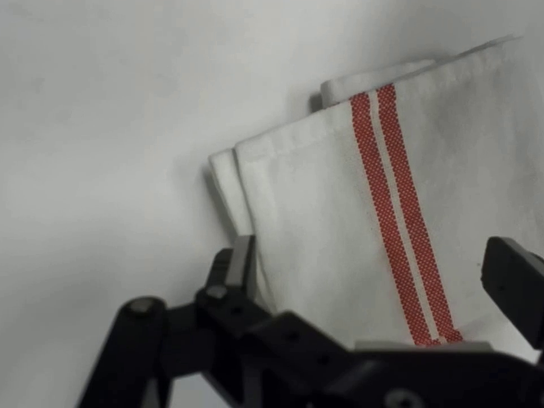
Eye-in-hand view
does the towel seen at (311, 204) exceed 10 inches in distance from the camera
No
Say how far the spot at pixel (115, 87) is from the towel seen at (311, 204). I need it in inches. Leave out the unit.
4.5
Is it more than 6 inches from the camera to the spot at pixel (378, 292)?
Yes
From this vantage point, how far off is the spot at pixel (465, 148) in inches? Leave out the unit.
8.3
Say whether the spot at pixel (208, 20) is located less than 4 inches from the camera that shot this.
No
